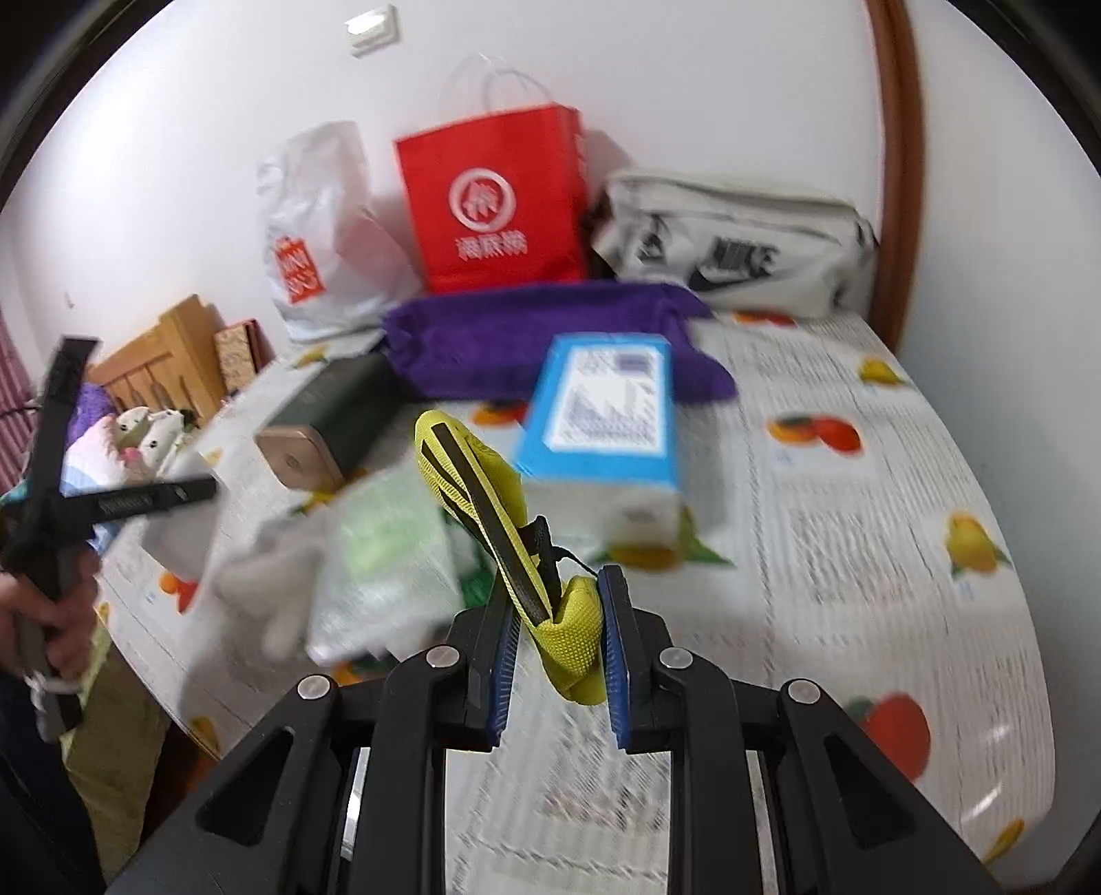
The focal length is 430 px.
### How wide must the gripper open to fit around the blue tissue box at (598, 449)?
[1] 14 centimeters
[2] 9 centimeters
2

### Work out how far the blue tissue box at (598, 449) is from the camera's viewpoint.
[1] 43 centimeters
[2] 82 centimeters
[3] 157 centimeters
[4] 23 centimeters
4

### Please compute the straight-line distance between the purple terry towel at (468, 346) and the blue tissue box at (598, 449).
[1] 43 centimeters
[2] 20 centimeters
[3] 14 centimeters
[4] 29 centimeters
4

